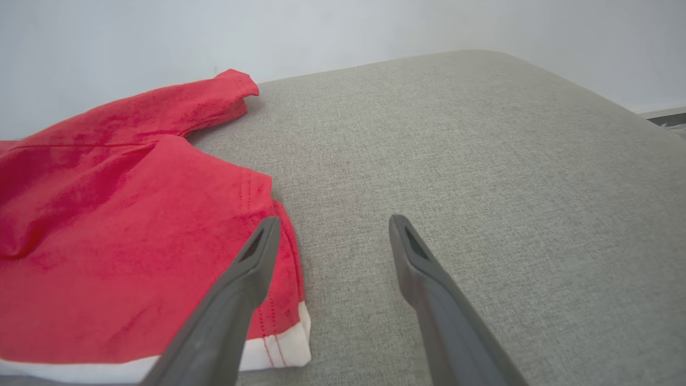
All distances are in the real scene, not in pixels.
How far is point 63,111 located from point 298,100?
1.870 feet

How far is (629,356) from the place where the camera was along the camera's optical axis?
0.102 m

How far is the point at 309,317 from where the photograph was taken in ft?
0.417

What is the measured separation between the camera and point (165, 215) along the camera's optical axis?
0.171 meters

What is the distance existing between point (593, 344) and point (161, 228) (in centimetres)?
23.1

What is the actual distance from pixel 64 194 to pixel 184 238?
97 mm

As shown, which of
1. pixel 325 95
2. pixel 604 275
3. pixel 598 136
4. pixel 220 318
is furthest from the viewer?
pixel 325 95

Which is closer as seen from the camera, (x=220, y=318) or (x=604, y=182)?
(x=220, y=318)

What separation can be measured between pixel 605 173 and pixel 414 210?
133mm

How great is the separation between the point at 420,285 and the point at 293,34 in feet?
1.839

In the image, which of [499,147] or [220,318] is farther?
[499,147]

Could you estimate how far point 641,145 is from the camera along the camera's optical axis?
197mm

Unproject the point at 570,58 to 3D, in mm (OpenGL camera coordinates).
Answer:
(492, 291, -595)

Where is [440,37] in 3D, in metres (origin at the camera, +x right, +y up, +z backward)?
(0.192, 0.303, -0.555)

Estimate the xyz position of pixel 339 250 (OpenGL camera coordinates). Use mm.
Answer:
(-2, -33, -153)

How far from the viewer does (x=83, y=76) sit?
0.518 metres

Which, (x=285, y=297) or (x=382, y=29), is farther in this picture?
(x=382, y=29)

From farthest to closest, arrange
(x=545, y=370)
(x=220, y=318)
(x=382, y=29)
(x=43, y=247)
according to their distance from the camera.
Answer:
(x=382, y=29)
(x=43, y=247)
(x=545, y=370)
(x=220, y=318)

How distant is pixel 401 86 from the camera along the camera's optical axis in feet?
1.013

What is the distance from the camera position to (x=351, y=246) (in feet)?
0.504

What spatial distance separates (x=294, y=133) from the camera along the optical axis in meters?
0.248

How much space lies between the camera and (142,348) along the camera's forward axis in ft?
0.402

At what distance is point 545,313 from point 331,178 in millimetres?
144
